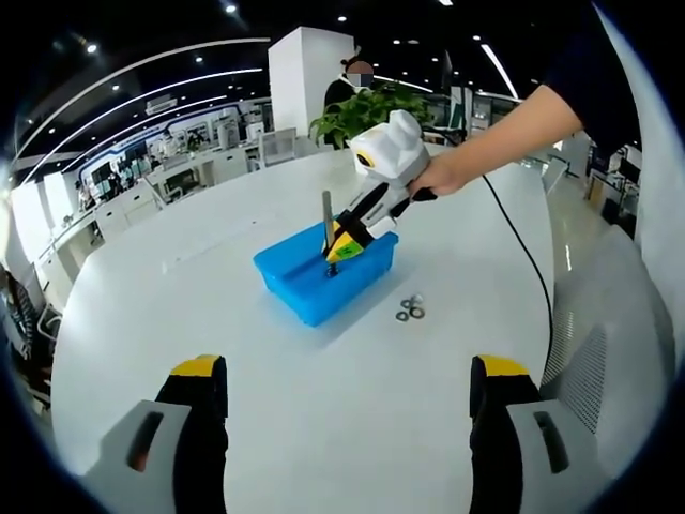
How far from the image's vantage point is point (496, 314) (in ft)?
0.786

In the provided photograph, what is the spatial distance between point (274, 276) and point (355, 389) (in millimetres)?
151

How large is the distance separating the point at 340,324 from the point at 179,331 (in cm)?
22.5

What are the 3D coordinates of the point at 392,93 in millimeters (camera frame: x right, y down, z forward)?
(146, -527, 576)

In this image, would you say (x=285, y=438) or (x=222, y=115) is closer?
(x=285, y=438)

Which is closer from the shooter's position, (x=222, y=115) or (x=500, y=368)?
(x=500, y=368)

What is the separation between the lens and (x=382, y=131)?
218 mm

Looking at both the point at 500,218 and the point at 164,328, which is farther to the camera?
the point at 500,218

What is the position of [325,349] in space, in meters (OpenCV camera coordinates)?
(-0.022, 0.097, 0.225)

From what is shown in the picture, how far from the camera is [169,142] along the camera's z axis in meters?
3.113

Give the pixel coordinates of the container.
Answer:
(305, 290)

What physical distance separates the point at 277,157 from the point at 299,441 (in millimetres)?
2711

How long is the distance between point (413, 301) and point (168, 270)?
1.484 feet

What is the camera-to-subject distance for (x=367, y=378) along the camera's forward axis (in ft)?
0.638

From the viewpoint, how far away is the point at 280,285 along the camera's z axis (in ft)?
0.790

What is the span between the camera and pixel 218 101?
3.965m

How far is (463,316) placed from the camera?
24.5 centimetres

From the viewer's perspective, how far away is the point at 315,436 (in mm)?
147
